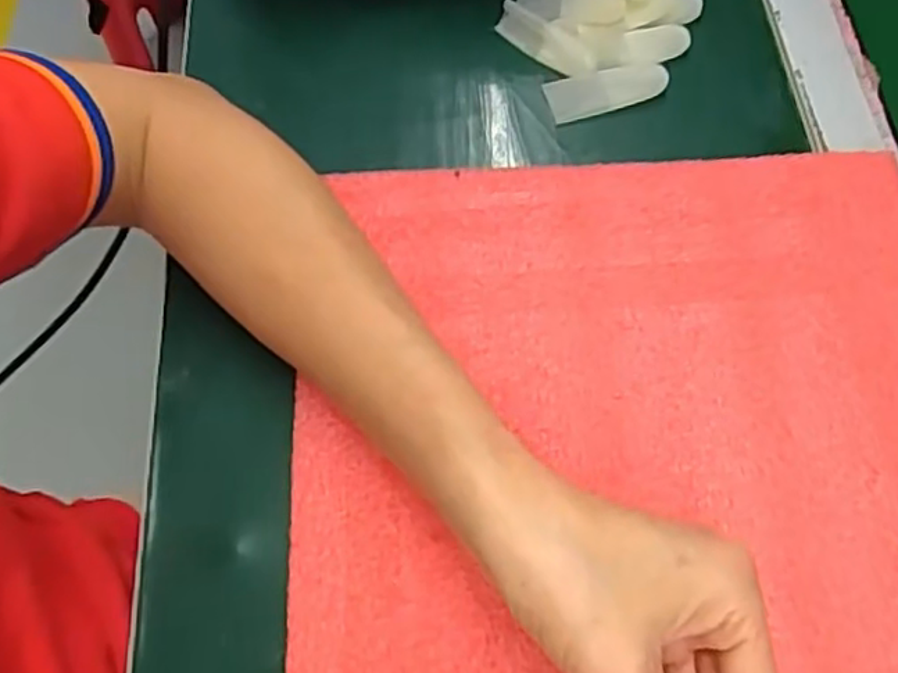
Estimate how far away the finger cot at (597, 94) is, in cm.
39.0
